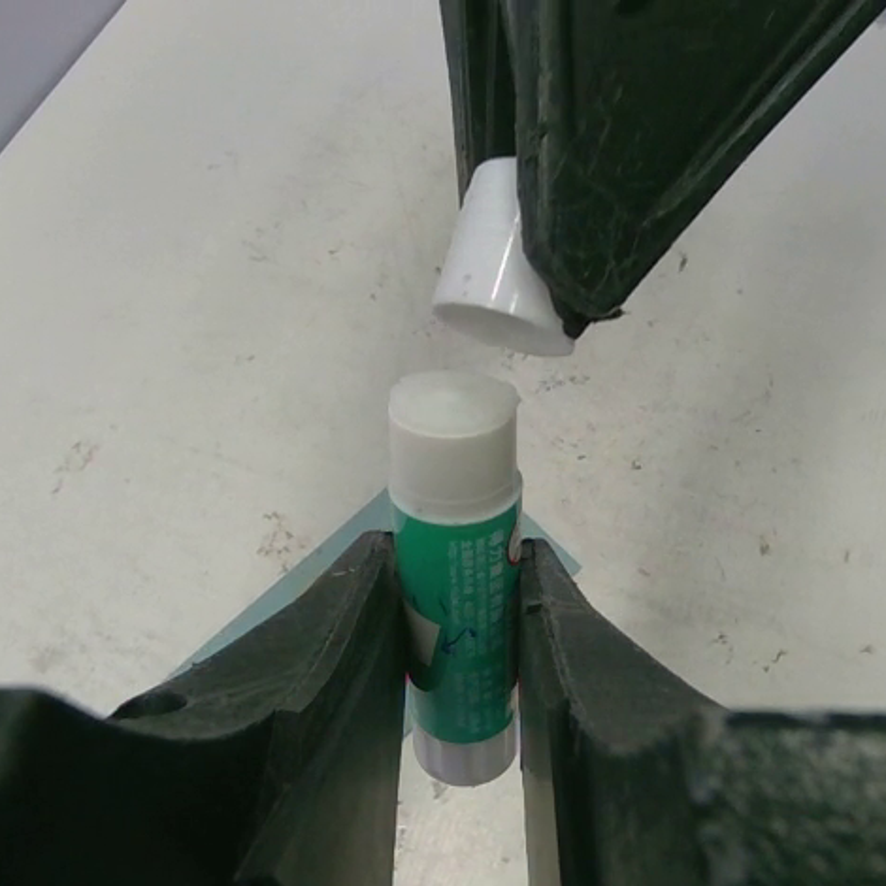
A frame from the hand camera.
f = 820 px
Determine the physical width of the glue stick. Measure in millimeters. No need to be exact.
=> 17
